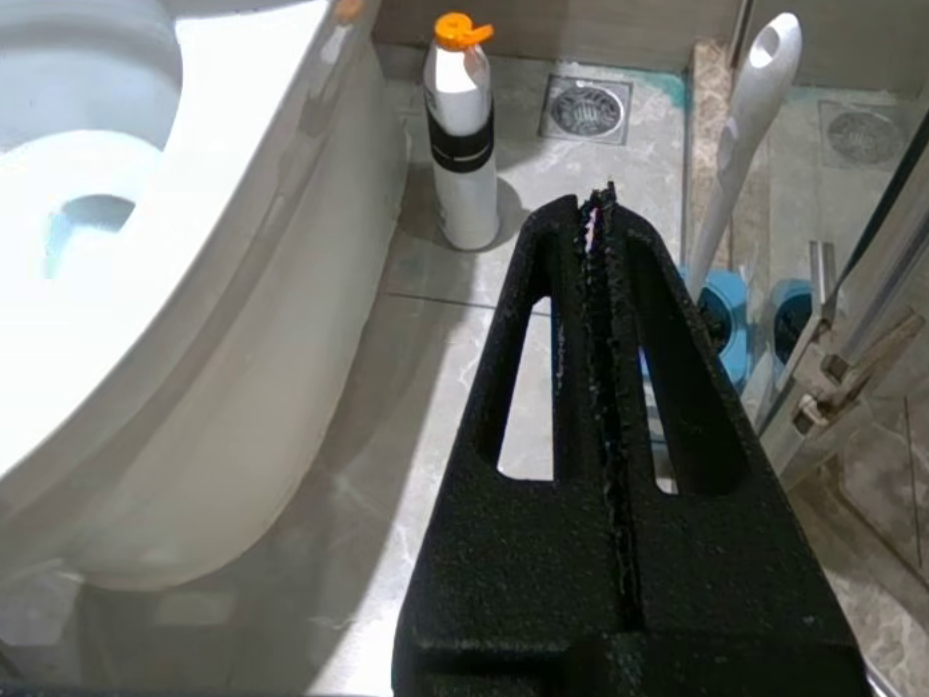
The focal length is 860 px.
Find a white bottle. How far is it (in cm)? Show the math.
Position in the image: (465, 135)
Opposite edges: (427, 134), (494, 131)
Size in pixels = sqrt((494 - 427)^2 + (134 - 131)^2) = 67 px
True size: about 5.8 cm
Depth = focal length * true size / size in pixels = 860 * 5.8 / 67 = 74.4 cm
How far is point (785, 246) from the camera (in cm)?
53.4
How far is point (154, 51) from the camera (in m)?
0.567
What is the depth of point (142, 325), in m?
0.376
